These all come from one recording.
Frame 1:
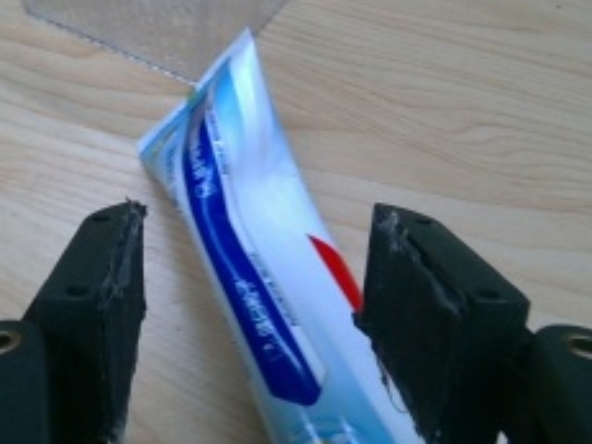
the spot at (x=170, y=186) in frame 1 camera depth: 17.4 cm
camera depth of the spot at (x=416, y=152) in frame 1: 21.7 cm
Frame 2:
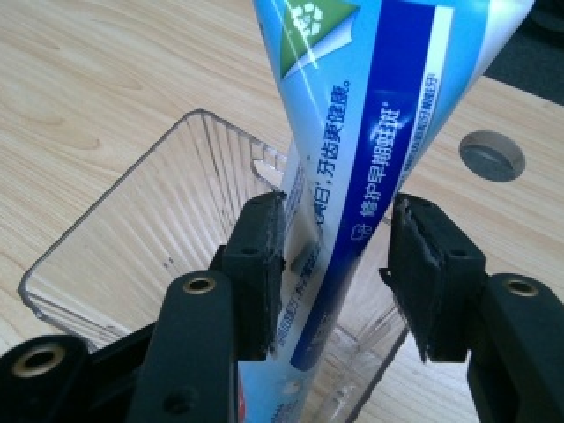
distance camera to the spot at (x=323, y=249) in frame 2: 8.5 cm
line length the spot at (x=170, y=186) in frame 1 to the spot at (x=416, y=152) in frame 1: 9.5 cm
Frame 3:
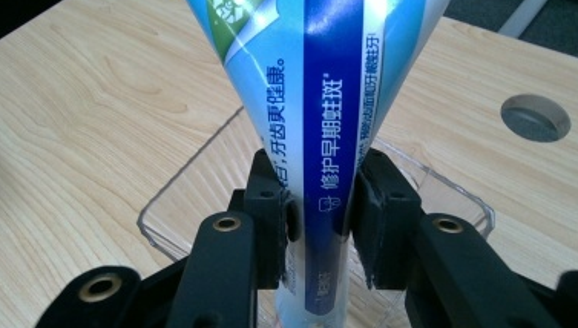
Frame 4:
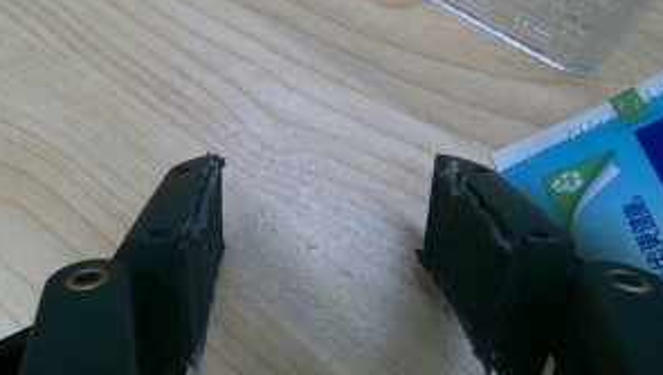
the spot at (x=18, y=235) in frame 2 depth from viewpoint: 25.8 cm
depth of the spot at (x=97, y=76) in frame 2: 33.5 cm
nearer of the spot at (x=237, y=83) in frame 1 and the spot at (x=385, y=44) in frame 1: the spot at (x=237, y=83) in frame 1
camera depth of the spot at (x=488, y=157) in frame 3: 25.0 cm
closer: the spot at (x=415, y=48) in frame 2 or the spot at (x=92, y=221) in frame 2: the spot at (x=415, y=48) in frame 2
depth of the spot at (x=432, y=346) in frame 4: 10.2 cm
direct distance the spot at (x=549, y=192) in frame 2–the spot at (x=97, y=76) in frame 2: 37.0 cm
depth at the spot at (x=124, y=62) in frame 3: 35.8 cm
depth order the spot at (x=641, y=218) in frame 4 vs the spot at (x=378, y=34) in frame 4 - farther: the spot at (x=378, y=34) in frame 4
